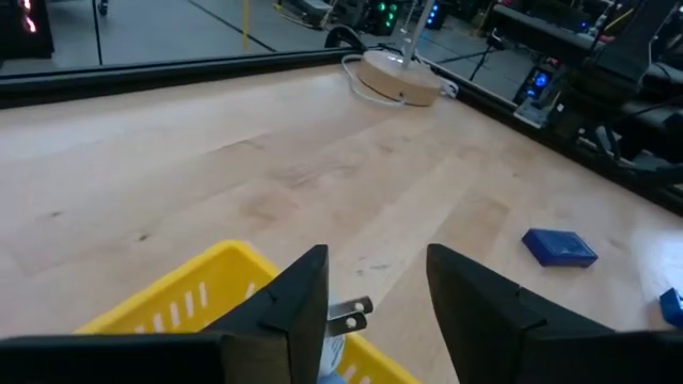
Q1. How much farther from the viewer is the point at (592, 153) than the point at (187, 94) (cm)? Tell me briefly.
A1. 21.3 cm more distance.

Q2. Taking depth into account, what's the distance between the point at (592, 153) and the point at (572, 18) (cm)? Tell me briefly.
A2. ~57.8 cm

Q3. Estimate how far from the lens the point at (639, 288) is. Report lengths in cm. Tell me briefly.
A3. It's 33.5 cm away.

